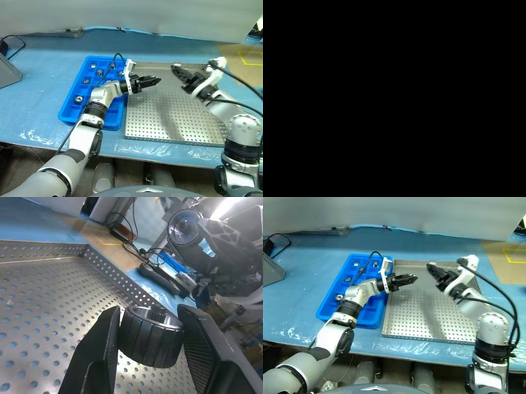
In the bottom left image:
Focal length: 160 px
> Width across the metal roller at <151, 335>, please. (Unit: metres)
Around 0.034 metres.
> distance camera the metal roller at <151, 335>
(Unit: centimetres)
Around 7.9 centimetres.
